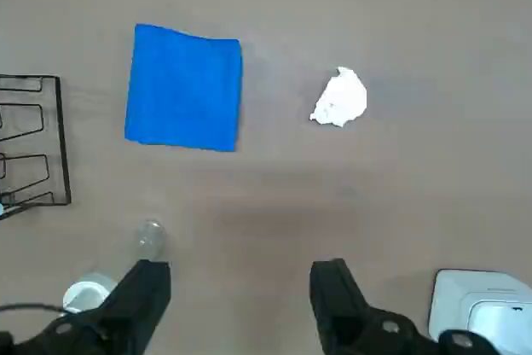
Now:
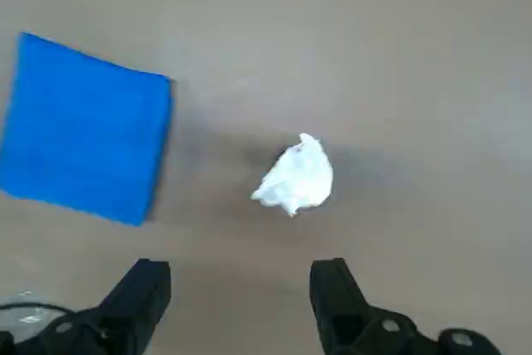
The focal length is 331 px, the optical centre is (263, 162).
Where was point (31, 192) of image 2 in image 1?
[155, 137]
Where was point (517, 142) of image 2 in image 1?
[504, 47]
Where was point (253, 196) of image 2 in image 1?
[311, 118]
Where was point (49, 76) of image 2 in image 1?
[158, 51]
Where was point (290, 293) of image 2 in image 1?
[347, 190]
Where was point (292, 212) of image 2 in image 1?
[340, 126]
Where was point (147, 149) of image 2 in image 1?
[232, 93]
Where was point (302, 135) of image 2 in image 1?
[339, 68]
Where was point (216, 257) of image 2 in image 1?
[289, 170]
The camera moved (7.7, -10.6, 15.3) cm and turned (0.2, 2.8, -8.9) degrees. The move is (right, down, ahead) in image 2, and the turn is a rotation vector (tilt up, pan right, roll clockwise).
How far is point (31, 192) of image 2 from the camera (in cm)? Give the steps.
Same point in image 1: (155, 137)
Lens distortion: small
With the camera's turn undone = (155, 137) rotated by (-0.2, -2.8, 8.9) degrees = (142, 120)
Parallax in x = 142 - 31 = 111 px
Pixels from centre = 142 - 263 = -121 px
Depth = (focal length * move right - pixels from centre * move ahead) / parallax = (331 * 7.7 - (-121) * 15.3) / 111 = (2548.7 - (-1851.3)) / 111 = 4400 / 111 = 39.6 cm
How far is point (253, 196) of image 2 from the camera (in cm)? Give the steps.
Same point in image 1: (311, 118)
Lens distortion: small
With the camera's turn undone = (311, 118) rotated by (-0.2, -2.8, 8.9) degrees = (301, 126)
Parallax in y = 126 - 196 = -70 px
Pixels from centre = 126 - 162 = -36 px
Depth = (focal length * move down - pixels from centre * move ahead) / parallax = (331 * (-10.6) - (-36) * 15.3) / (-70) = (-3508.6 - (-550.8)) / (-70) = -2957.8 / (-70) = 42.3 cm
